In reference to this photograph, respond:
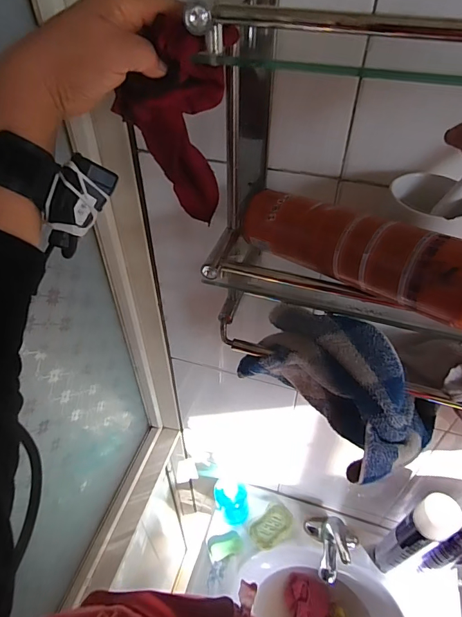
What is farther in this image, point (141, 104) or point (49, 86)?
point (141, 104)

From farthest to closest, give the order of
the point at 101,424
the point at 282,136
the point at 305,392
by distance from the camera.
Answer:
the point at 101,424 > the point at 305,392 > the point at 282,136

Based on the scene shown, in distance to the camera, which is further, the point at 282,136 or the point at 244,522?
the point at 244,522

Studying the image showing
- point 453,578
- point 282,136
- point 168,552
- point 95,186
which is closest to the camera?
point 95,186

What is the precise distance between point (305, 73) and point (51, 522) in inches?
27.80

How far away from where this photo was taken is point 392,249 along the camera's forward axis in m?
0.320

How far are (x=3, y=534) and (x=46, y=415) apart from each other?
29.0 cm

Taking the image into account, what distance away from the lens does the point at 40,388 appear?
1.689ft

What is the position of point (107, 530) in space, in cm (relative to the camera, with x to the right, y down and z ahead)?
(-23.6, 42.5, 76.6)

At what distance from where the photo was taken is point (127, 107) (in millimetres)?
328

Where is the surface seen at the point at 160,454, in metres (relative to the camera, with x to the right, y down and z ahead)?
(-0.155, 0.320, 0.879)

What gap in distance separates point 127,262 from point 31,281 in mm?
286

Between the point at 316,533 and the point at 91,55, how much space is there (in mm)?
993

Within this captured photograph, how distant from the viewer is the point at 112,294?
2.044 feet

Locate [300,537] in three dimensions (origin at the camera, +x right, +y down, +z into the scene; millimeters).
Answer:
(158, 523, 915)

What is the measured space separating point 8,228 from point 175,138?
0.156 meters

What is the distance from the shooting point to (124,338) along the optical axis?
0.694 meters

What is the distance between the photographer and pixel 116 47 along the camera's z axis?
0.870ft

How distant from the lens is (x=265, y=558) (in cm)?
90.0

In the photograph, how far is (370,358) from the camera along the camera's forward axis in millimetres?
429

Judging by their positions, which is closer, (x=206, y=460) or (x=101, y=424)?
(x=101, y=424)

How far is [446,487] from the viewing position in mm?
806

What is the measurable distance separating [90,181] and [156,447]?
71.4cm
